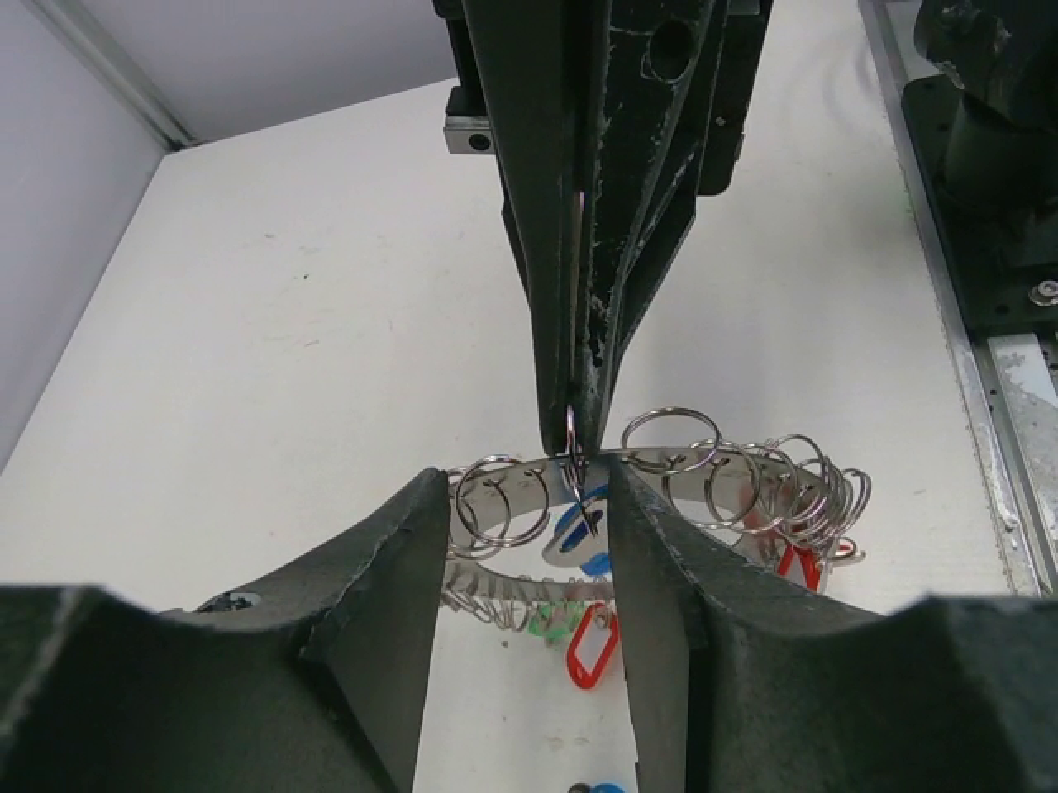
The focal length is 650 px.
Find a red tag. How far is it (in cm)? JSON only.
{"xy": [597, 636], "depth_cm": 32.3}
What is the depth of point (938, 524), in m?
0.299
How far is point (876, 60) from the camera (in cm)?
44.7
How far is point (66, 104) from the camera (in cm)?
63.9
